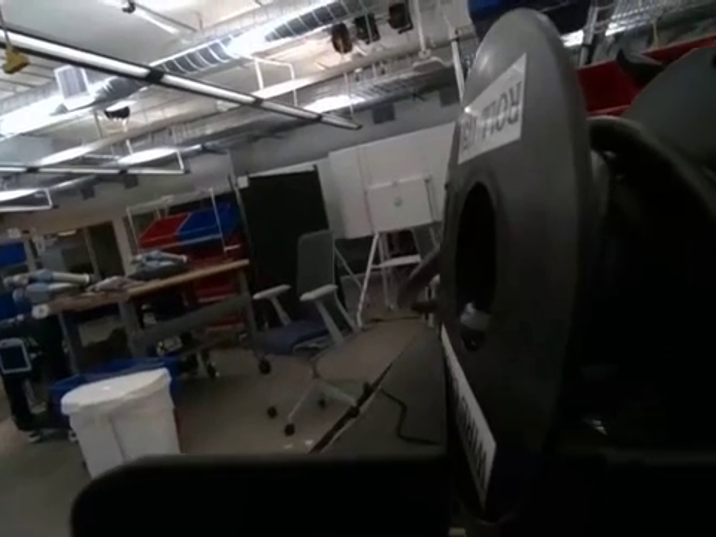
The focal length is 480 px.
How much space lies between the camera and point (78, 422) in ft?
7.431

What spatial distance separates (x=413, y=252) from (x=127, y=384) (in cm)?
313.0

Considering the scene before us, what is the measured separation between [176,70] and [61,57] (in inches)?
52.02

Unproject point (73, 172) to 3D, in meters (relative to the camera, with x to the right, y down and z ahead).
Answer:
(-2.970, -1.011, 5.375)

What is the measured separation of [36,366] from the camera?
355.6cm

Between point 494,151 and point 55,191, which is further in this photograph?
point 55,191

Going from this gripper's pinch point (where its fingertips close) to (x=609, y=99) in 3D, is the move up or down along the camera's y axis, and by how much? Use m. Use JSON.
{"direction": "up", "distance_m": 0.625}

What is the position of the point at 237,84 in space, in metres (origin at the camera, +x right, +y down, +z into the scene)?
(-1.125, -1.747, 4.713)

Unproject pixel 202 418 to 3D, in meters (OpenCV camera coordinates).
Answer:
(-1.068, 1.039, 3.441)

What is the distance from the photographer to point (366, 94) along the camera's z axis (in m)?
5.047

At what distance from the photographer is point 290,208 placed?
473.8 centimetres

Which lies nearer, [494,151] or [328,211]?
[494,151]

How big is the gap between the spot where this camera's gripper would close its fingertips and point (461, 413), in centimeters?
2.4

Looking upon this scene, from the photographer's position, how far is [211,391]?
3.998 meters

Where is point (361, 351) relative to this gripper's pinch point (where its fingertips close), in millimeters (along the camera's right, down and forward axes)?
(19, 677, 3970)

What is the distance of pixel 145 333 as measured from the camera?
11.106 ft

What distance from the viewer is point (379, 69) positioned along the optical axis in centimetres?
478.3

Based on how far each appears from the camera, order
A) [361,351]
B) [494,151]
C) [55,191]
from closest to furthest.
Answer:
[494,151] < [361,351] < [55,191]

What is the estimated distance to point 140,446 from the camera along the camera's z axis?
2324mm

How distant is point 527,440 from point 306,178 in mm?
4885

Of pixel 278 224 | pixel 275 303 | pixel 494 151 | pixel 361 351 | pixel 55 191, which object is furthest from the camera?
pixel 55 191

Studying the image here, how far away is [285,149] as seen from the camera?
5.537 m

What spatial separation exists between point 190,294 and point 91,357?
77.0 centimetres

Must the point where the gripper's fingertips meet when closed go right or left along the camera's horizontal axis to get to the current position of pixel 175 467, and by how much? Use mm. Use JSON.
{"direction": "left", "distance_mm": 35}

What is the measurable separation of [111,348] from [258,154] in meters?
2.805

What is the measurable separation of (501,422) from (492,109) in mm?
52

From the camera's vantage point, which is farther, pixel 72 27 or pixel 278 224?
pixel 278 224
